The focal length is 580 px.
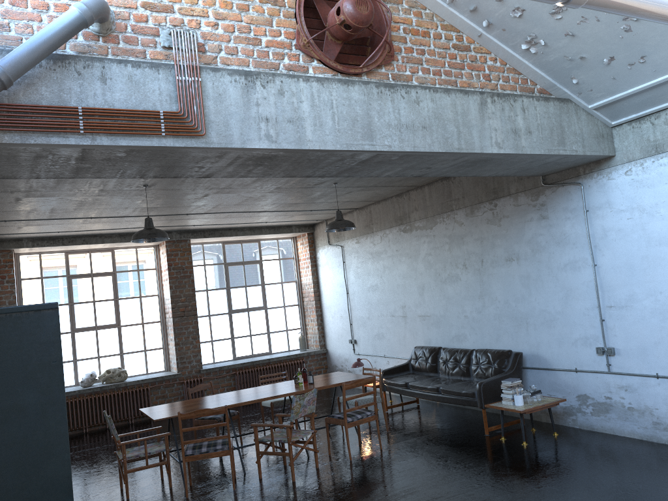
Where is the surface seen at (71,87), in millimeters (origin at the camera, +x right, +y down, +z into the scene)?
(-1893, -1178, 4171)

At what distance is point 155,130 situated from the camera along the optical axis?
4.39 meters

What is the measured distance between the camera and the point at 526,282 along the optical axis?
8374mm

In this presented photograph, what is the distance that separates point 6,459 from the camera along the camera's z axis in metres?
3.27

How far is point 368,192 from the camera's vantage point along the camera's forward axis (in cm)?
1053

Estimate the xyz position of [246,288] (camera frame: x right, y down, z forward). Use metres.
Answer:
(-2.15, 0.93, 14.14)

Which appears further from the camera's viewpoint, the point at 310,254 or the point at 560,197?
the point at 310,254

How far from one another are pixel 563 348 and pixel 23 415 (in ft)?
22.0

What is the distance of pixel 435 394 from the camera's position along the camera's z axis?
8.83 meters

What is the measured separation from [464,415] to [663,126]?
16.7ft

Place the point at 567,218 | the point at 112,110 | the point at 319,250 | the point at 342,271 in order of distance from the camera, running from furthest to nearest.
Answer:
the point at 319,250 > the point at 342,271 > the point at 567,218 > the point at 112,110

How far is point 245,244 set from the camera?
14.3 meters

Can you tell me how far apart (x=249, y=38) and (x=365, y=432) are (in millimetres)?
6085

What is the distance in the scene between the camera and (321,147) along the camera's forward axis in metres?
5.08

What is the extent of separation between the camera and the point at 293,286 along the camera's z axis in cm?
1478

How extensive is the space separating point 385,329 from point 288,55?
24.6 feet

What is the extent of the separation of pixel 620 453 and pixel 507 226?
344 cm

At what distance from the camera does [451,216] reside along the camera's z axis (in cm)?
972

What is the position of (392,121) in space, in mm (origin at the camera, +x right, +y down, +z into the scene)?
(553, -1221, 5483)

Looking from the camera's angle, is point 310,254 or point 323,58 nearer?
point 323,58

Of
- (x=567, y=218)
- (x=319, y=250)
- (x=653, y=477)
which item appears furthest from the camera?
(x=319, y=250)

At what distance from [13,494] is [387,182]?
24.3 feet

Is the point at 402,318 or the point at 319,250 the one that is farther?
the point at 319,250
